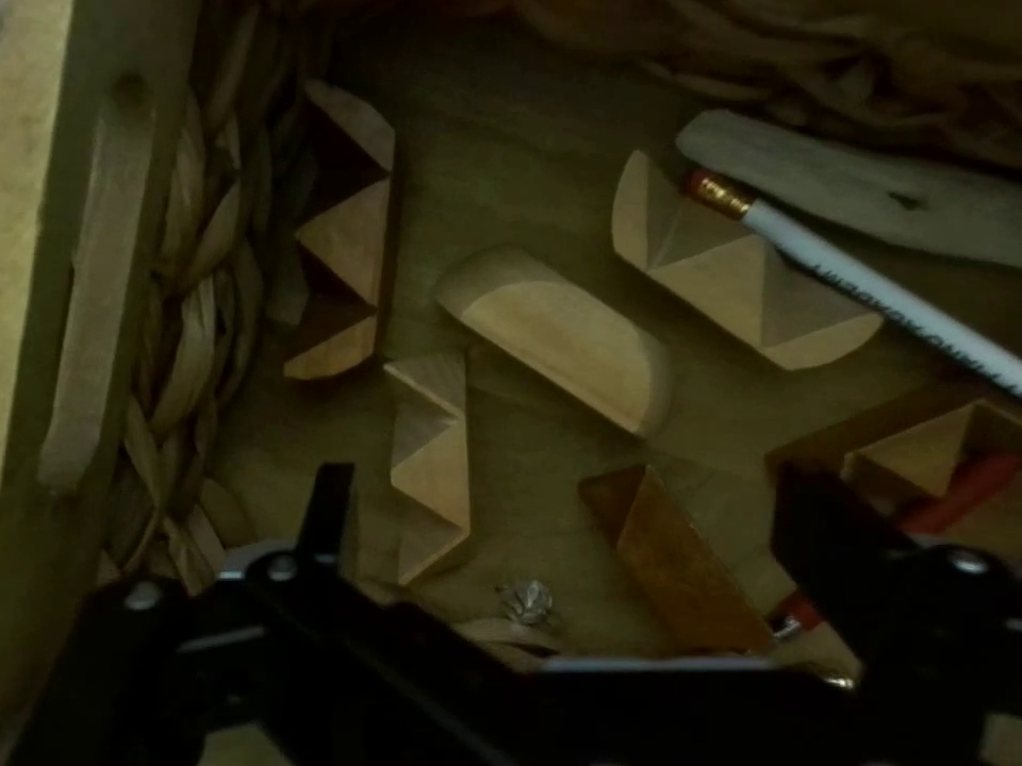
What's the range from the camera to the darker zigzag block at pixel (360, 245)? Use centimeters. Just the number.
19.7

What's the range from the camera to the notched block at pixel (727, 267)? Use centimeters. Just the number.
19.0

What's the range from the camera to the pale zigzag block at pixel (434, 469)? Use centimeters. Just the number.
20.9

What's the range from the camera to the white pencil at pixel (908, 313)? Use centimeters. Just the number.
19.2

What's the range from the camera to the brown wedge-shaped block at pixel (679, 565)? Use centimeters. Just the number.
20.9

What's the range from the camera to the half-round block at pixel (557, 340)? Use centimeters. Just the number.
19.8

